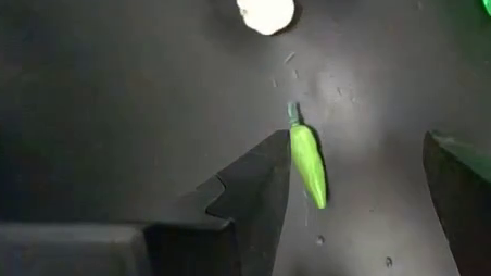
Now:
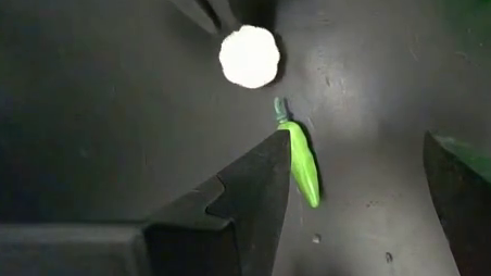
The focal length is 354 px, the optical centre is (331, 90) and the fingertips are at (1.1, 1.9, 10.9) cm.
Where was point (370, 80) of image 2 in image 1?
[379, 90]
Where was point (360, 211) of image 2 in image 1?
[363, 215]
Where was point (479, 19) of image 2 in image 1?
[486, 37]
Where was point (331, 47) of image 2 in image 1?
[344, 57]
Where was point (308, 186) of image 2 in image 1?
[315, 188]
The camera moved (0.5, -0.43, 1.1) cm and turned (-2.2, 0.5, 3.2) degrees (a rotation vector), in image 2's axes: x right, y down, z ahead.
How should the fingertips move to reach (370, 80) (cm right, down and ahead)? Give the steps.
In image 1: (379, 90)
Lens distortion: small
With the camera's turn undone = (379, 90) rotated by (2.2, -0.5, -3.2) degrees = (375, 74)
Parallax in y = 74 - 80 = -6 px, too small to triangulate
Depth ≈ 21.7 cm
Right of the camera = (x - centre x) · depth / focal length = (370 - 331) · 21.7 / 354 = 2.4 cm
Down from the camera = (y - centre y) · depth / focal length = (80 - 90) · 21.7 / 354 = -0.6 cm
From the fingertips = (right, down, depth) - fingertips = (2.4, -0.6, 21.7) - (1.1, 1.9, 10.9) = (1.3, -2.5, 10.8) cm
Would closing now pinch that exact spot? no
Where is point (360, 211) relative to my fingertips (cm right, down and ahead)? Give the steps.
In image 1: (363, 215)
Lens distortion: small
With the camera's turn undone = (363, 215) rotated by (2.2, -0.5, -3.2) degrees = (366, 198)
Parallax in y = 198 - 211 = -13 px
Pixels from centre = 198 - 90 = 108 px
Depth = (focal length · move down - pixels from centre · move ahead) / parallax = (354 · (-0.43) - 108 · 1.1) / (-13) = (-152.22 - 118.8) / (-13) = -271.02 / (-13) = 20.8 cm
Right of the camera = (x - centre x) · depth / focal length = (360 - 331) · 20.8 / 354 = 1.7 cm
Down from the camera = (y - centre y) · depth / focal length = (211 - 90) · 20.8 / 354 = 7.1 cm
From the fingertips = (right, down, depth) - fingertips = (1.7, 7.1, 20.8) - (1.1, 1.9, 10.9) = (0.6, 5.2, 9.9) cm
Would closing now pinch that exact spot? no
